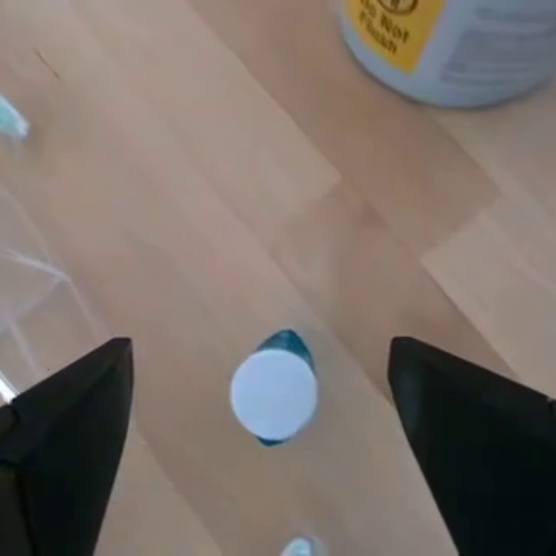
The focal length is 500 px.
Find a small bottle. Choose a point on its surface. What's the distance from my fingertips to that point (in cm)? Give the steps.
Where the fingertips would meet: pixel (269, 360), depth ≈ 10.9 cm
Small bottle: pixel (272, 393), depth ≈ 12.7 cm
Ahead = object depth - fingertip depth = 12.7 - 10.9 = 1.8 cm
Right of the fingertips ≈ 0.3 cm
Down from the fingertips ≈ 1.1 cm
Distance = √(ahead² + right² + down²) = √(1.8² + 0.3² + 1.1²) = 2.1 cm
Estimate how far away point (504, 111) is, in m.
0.219
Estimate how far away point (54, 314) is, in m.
0.232
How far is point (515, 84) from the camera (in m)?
0.201
